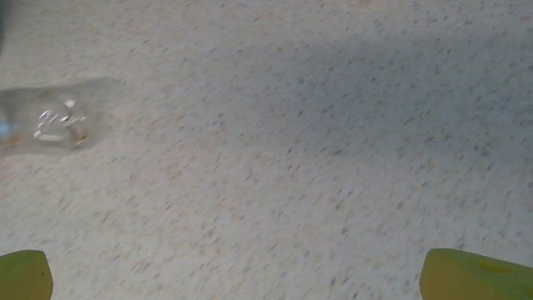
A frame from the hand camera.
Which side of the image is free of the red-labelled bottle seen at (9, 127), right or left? right
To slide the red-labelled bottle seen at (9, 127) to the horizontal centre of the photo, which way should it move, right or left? right
